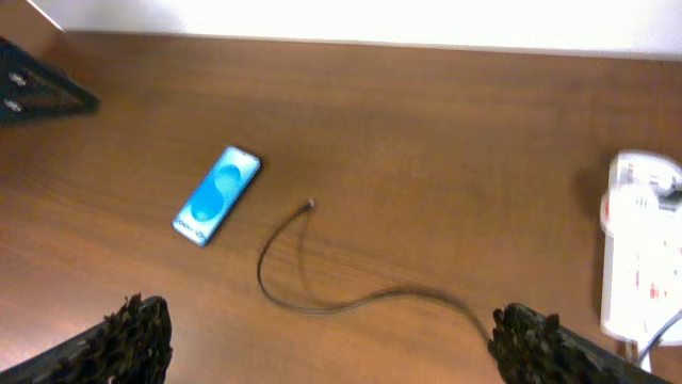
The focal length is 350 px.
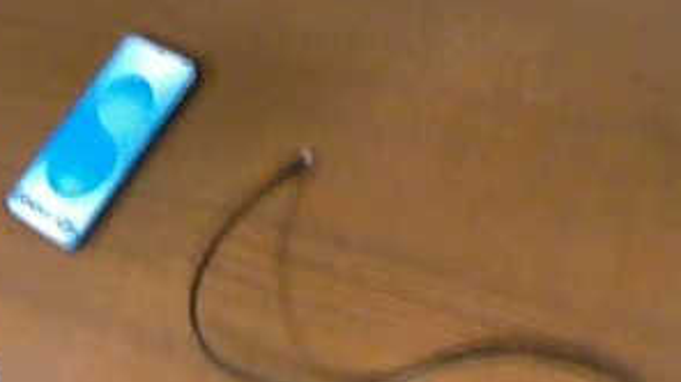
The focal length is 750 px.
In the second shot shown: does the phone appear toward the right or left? left
